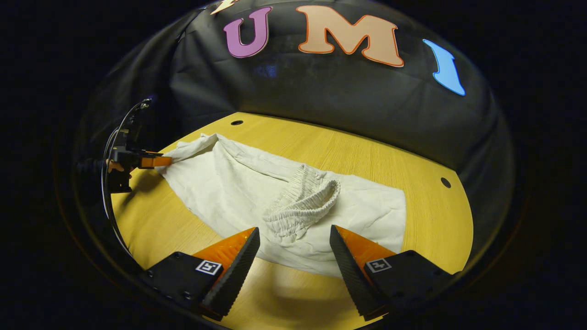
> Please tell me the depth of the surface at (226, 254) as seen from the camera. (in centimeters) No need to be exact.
Maybe 9 centimeters.
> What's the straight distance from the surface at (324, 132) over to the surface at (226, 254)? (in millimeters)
I'd say 554 millimeters.
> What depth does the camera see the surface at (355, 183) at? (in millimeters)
The camera is 289 millimeters from the surface at (355, 183).
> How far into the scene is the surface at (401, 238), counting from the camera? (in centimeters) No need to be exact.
I'd say 18 centimeters.
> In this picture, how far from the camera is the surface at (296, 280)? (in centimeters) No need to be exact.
16 centimeters from the camera.
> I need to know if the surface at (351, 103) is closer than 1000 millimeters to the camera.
Yes.
